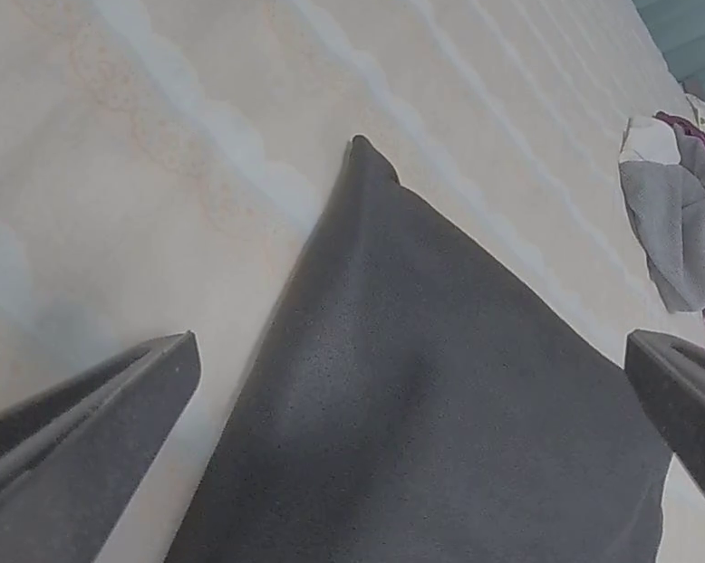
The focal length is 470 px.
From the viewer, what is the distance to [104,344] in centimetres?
12.0

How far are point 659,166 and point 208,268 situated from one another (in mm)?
473

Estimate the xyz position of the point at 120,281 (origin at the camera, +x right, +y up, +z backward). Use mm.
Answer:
(-62, -3, -124)

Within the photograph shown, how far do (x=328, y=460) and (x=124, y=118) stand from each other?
113mm

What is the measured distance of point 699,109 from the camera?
1082 millimetres

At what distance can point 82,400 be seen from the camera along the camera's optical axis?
78 millimetres

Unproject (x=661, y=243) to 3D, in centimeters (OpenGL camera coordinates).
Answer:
(29.7, 2.0, -40.4)

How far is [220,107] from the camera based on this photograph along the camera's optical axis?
148 millimetres

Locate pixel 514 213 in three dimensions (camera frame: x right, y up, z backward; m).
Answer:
(0.092, 0.036, -0.260)

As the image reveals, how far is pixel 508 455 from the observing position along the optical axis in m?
0.188

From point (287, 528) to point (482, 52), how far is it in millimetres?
278

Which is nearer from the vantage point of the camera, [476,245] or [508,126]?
[476,245]

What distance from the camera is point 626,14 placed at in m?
0.777

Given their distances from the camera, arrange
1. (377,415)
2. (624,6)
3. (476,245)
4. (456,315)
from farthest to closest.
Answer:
(624,6), (476,245), (456,315), (377,415)

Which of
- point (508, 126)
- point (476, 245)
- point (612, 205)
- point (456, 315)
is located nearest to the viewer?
point (456, 315)

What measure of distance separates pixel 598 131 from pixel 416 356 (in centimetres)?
36.3

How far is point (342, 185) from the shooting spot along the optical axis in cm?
17.4

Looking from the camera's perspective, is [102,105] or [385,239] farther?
[385,239]

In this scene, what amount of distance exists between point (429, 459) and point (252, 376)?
6.5cm

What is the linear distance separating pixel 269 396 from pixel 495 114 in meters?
0.217

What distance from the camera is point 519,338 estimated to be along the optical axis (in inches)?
8.27

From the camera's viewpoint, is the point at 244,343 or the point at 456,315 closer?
the point at 244,343

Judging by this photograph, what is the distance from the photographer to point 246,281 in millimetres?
149
